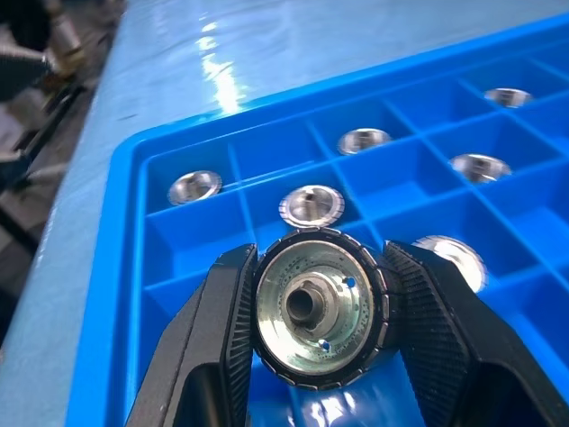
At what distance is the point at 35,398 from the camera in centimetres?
16.6

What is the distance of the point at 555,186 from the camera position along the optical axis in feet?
0.58

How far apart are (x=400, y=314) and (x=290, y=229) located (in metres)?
0.12

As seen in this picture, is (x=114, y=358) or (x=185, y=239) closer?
(x=114, y=358)

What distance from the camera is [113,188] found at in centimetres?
18.4

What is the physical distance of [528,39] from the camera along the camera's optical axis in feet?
0.73

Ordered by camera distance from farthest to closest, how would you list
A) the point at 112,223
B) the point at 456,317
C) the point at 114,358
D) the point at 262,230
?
the point at 262,230 → the point at 112,223 → the point at 114,358 → the point at 456,317

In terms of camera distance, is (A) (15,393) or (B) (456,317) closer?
(B) (456,317)

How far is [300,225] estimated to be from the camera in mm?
181

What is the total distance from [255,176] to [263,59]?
232 millimetres

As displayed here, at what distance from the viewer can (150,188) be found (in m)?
0.20

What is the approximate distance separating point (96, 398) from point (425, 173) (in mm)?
186

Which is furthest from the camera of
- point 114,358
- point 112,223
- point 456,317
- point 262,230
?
point 262,230

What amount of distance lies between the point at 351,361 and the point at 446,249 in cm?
10.1

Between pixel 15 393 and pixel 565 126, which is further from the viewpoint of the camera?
pixel 565 126

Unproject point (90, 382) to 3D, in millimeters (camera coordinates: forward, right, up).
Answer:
(112, -62, -54)

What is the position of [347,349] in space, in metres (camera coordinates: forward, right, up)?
(0.079, 0.014, -0.030)

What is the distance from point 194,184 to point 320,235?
0.14m

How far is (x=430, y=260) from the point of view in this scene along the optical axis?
7.9cm

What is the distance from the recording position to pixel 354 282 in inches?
3.25

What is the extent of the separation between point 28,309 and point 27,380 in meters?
0.05

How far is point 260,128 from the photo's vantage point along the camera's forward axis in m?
0.22

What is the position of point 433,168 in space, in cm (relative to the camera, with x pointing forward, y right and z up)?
(19.7, 8.2, 2.5)
